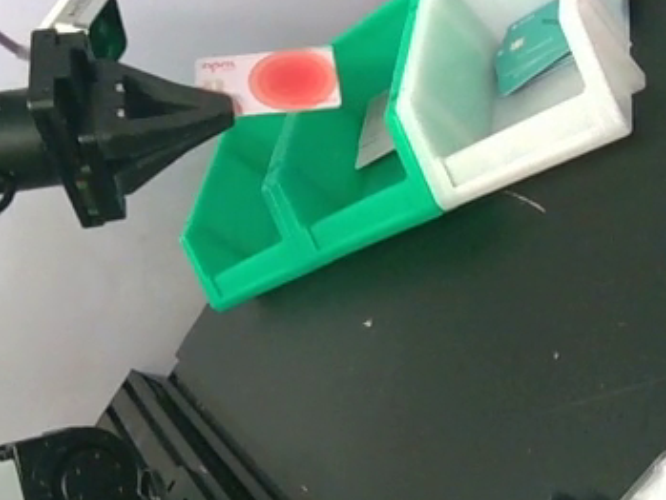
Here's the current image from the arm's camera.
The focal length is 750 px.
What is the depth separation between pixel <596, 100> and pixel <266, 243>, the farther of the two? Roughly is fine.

27 centimetres

